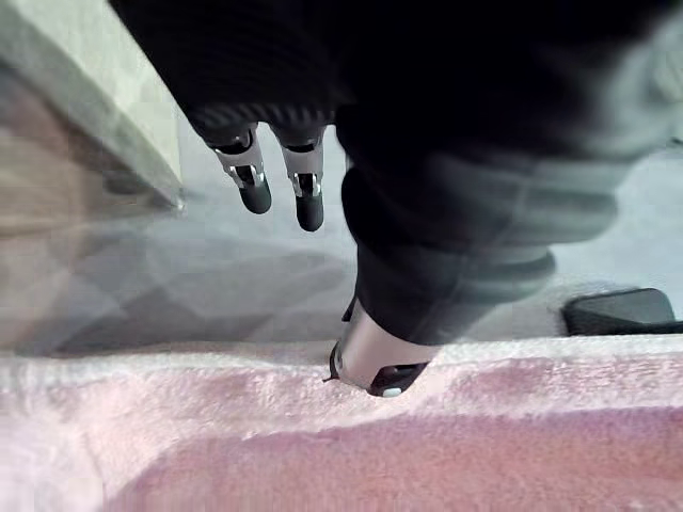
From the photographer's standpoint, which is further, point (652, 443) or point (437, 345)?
point (652, 443)

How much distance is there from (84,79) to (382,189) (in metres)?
0.11

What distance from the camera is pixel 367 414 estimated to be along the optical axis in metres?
0.15

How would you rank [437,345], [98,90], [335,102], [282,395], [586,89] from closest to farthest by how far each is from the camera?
[586,89] < [335,102] < [437,345] < [98,90] < [282,395]

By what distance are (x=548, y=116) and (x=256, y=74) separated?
0.06m

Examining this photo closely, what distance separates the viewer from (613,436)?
15.5 cm

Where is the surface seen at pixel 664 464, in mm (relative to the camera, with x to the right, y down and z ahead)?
(151, 94, 152)

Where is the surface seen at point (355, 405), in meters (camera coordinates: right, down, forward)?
(0.003, 0.062, 0.146)

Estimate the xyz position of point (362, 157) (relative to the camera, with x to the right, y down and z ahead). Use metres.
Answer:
(0.002, -0.022, 0.063)

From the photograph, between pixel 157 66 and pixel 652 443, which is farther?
pixel 652 443

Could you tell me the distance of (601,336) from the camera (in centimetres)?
15.8

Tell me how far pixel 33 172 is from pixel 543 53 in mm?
163

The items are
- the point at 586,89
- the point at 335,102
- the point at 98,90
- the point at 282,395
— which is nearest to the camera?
the point at 586,89

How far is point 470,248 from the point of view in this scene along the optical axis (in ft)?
0.21

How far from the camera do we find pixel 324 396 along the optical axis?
145 millimetres

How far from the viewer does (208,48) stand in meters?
0.06

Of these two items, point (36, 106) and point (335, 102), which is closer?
point (335, 102)

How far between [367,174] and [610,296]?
0.18m

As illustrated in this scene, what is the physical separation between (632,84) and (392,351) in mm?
72

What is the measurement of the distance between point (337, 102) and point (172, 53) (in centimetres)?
3.5

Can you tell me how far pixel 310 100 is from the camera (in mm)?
74

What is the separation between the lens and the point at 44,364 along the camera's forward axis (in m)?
0.14

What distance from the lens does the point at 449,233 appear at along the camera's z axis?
2.44 inches
